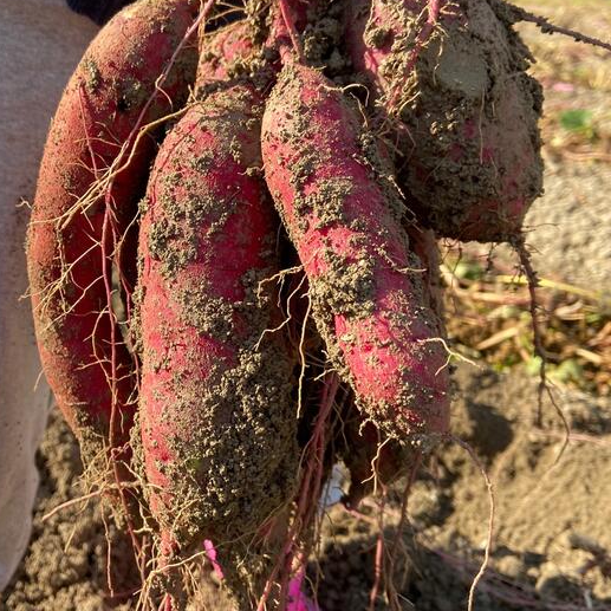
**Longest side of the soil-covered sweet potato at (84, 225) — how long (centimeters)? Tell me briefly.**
Tip to tip, the soil-covered sweet potato at (84, 225) measures about 19.5cm.

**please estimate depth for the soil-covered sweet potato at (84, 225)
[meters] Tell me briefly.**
From where the picture was taken, the soil-covered sweet potato at (84, 225) is about 0.559m away.

